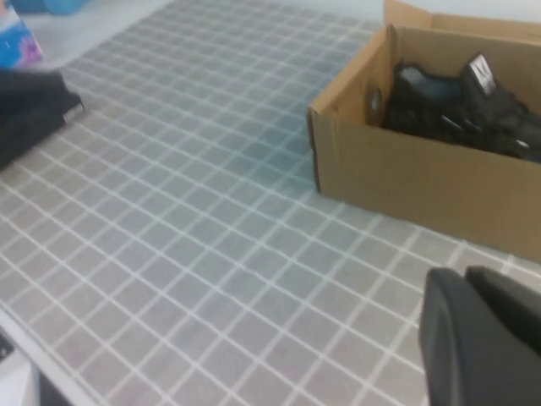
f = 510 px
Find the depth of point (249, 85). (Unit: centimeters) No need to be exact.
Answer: 87 cm
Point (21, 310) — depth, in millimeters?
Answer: 576 mm
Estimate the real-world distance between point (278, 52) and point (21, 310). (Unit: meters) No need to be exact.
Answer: 0.62 m
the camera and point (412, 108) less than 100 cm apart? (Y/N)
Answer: Y
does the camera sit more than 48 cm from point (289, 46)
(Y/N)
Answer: Y
